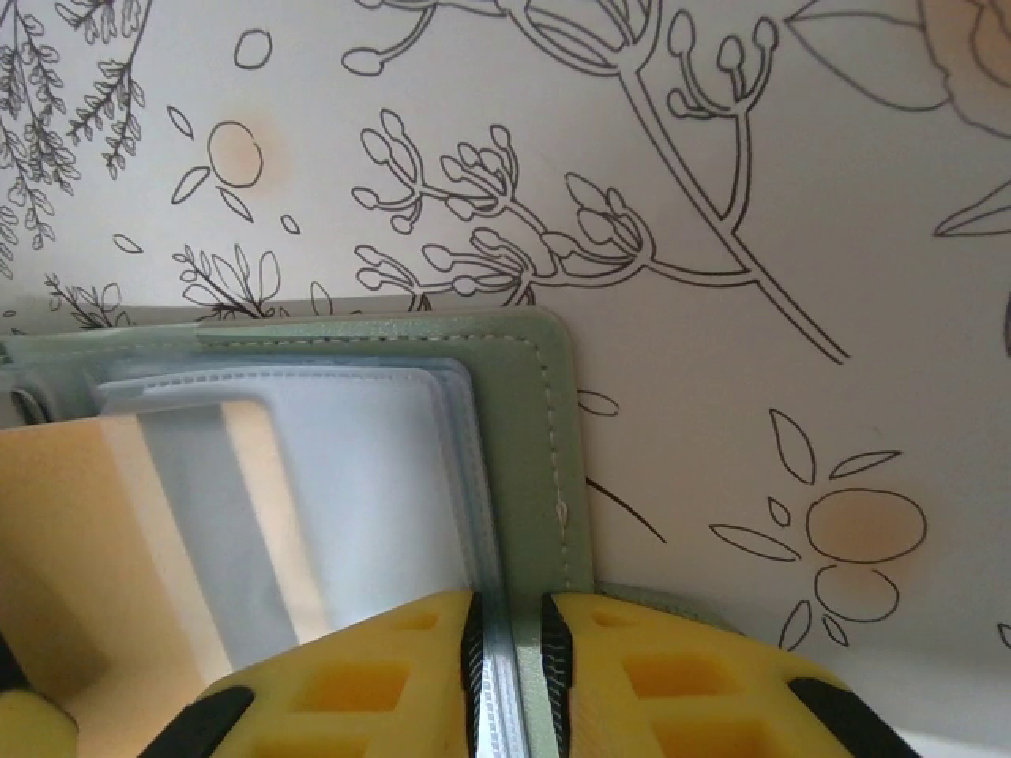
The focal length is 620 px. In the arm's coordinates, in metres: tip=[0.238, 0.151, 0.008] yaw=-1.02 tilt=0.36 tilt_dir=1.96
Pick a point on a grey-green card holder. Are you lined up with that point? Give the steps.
Grey-green card holder: at (529, 411)
Spot straight below the gripper: (517, 613)
Error right in the image ≈ 0.001 m
Error up in the image ≈ 0.034 m
Image right, in the arm's axes = (cos(yaw), sin(yaw)) = (cos(-1.02), sin(-1.02)) = (0.523, -0.852)
Image up, in the arm's axes = (-sin(yaw), cos(yaw)) = (0.852, 0.523)
Move = error right × image right + error up × image up = 0.001 × (0.523, -0.852) + 0.034 × (0.852, 0.523) = (0.029, 0.017) m
Target = tip + move = (0.238, 0.151) + (0.029, 0.017) = (0.267, 0.168) m
Distance to move = √(0.029² + 0.017²) = 0.034 m
Lined up (within 0.02 m)? 0.034 ≥ 0.02, so no
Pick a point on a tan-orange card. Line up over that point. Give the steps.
Tan-orange card: at (79, 545)
Spot straight below the gripper: (517, 613)
Error right in the image ≈ -0.073 m
Error up in the image ≈ 0.005 m
Image right, in the arm's axes = (cos(yaw), sin(yaw)) = (cos(-1.02), sin(-1.02)) = (0.523, -0.852)
Image up, in the arm's axes = (-sin(yaw), cos(yaw)) = (0.852, 0.523)
Move = error right × image right + error up × image up = -0.073 × (0.523, -0.852) + 0.005 × (0.852, 0.523) = (-0.034, 0.065) m
Target = tip + move = (0.238, 0.151) + (-0.034, 0.065) = (0.204, 0.216) m
Distance to move = √((-0.034)² + 0.065²) = 0.073 m
Lined up before moving (within 0.02 m)? 0.073 ≥ 0.02, so no
